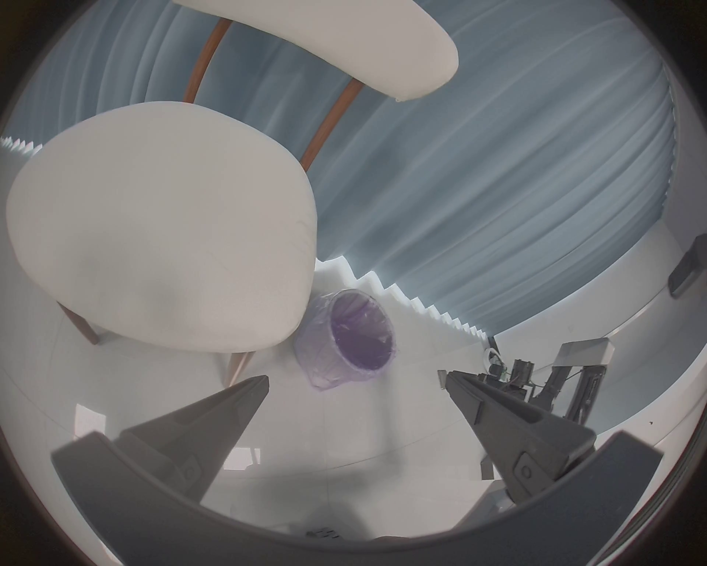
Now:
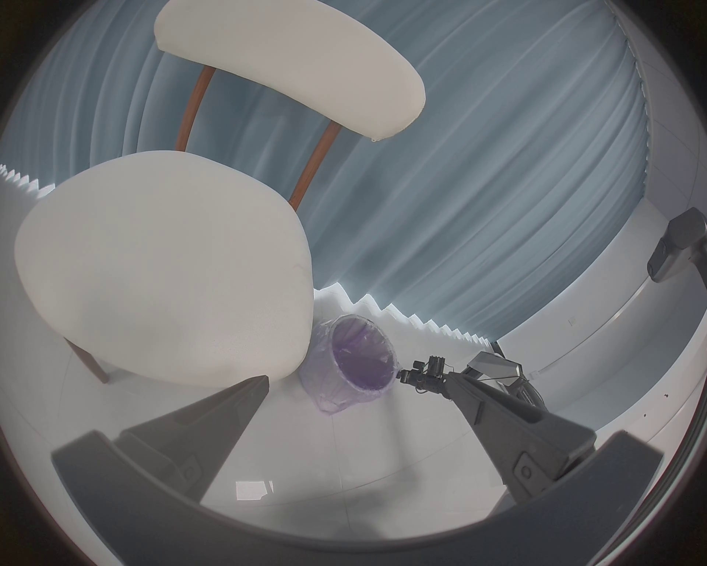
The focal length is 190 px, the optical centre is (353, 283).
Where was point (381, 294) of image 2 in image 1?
[385, 273]
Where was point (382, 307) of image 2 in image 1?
[385, 286]
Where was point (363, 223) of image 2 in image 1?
[376, 195]
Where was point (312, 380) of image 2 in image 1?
[306, 353]
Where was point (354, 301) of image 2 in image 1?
[357, 276]
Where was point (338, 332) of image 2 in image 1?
[338, 307]
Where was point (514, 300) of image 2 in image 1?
[518, 297]
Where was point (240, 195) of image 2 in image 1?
[245, 146]
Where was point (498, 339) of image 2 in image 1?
[496, 335]
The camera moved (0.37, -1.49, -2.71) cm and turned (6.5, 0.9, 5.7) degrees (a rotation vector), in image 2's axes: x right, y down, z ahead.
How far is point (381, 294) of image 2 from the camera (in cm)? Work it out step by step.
Same point in image 1: (385, 273)
Lens distortion: small
With the camera's turn undone = (385, 273) rotated by (-6.5, -0.9, -5.7) degrees = (382, 292)
Shift in y = 292 - 294 = -2 px, too small to triangulate
Depth ≈ 102.1 cm
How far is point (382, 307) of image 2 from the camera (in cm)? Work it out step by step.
Same point in image 1: (385, 286)
Lens distortion: small
With the camera's turn undone = (385, 286) rotated by (-6.5, -0.9, -5.7) degrees = (383, 305)
Shift in y = 305 - 307 = -2 px, too small to triangulate
Depth ≈ 104.7 cm
